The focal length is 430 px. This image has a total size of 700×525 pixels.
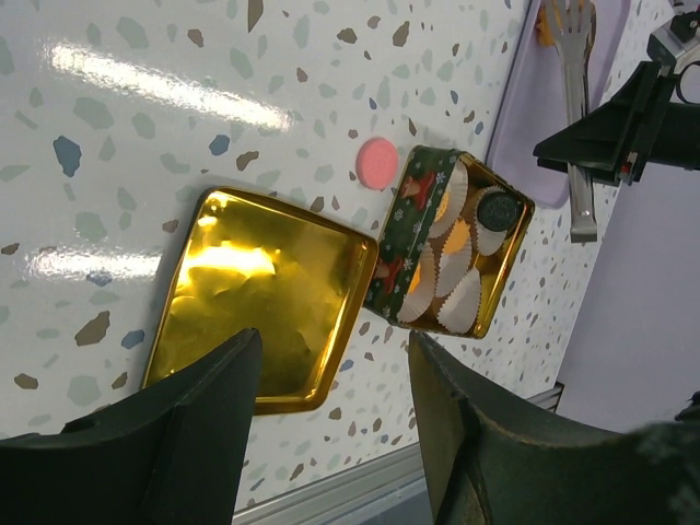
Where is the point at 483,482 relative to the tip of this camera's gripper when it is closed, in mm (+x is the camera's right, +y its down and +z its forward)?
(28, 9, -83)

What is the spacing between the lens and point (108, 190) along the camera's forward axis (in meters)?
0.254

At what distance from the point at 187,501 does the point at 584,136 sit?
0.460 m

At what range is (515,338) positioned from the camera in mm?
679

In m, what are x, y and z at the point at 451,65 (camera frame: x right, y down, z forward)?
(0.091, -0.193, 0.408)

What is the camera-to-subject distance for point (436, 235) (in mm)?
426

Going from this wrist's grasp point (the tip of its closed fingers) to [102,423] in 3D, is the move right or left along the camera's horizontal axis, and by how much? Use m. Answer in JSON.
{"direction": "left", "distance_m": 0.035}

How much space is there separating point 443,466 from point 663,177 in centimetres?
87.9

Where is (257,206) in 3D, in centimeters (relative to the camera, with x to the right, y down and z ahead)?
(-7.4, -4.5, 31.7)

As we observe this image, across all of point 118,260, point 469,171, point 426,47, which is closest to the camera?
point 118,260

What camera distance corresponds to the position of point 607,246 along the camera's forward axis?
2.708ft

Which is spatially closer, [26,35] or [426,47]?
[26,35]

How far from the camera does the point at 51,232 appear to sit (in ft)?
0.794

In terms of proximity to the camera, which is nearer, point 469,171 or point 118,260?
point 118,260

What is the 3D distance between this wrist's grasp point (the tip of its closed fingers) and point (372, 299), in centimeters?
26.0

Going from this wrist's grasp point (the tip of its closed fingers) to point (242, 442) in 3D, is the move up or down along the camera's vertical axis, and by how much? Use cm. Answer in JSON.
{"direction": "down", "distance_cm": 2.6}

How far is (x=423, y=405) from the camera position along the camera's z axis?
11.7 cm

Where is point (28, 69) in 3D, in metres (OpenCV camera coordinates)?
(-0.168, -0.100, 0.216)

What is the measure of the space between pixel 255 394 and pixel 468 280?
0.381m

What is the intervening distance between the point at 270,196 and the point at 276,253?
51 mm

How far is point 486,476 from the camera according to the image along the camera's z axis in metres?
0.065

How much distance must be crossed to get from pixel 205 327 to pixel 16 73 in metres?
0.188

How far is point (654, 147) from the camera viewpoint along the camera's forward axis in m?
0.394

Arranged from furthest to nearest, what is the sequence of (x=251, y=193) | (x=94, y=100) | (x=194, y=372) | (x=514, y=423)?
(x=251, y=193)
(x=94, y=100)
(x=194, y=372)
(x=514, y=423)

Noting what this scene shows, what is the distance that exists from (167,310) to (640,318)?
822 mm

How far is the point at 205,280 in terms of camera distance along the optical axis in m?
0.309

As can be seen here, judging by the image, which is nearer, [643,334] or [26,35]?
[26,35]
